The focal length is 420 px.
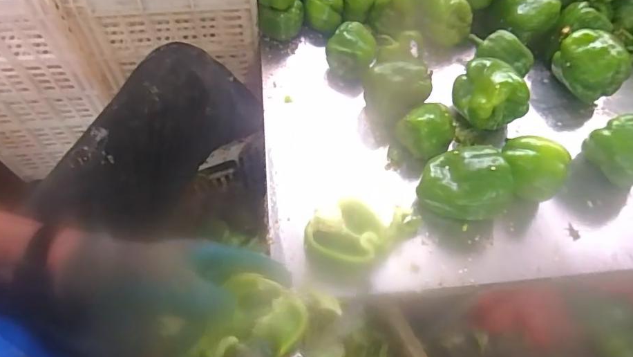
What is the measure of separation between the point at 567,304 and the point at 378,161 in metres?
0.46

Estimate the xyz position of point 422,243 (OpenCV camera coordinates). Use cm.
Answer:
(13.7, 8.3, 55.1)

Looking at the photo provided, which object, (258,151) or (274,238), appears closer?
(274,238)

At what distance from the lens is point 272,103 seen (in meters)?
0.66

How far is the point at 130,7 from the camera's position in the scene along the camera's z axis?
2.107 feet

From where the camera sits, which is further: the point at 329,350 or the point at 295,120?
the point at 295,120

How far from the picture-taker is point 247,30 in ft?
2.33

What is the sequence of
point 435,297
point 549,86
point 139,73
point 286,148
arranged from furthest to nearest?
point 435,297 → point 549,86 → point 286,148 → point 139,73

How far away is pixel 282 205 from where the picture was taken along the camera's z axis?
56.4 centimetres

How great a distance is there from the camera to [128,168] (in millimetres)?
519

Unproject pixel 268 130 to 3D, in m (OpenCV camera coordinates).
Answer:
(-0.072, -0.072, 0.630)

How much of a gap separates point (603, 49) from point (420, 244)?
1.364ft

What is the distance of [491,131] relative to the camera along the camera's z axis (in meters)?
0.63

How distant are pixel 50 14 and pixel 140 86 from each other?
0.763 ft

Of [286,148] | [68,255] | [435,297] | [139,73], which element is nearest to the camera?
[68,255]

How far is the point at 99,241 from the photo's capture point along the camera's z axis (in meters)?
0.40

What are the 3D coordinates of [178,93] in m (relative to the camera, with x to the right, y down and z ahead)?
(-0.178, -0.109, 0.544)

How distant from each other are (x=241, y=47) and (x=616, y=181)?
61.6 cm

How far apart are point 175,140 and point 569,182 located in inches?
21.70

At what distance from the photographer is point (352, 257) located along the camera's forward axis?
50.9 cm

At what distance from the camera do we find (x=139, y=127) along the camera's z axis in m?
0.52

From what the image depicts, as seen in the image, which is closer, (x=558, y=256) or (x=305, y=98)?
(x=558, y=256)

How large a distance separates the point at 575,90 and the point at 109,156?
690 mm
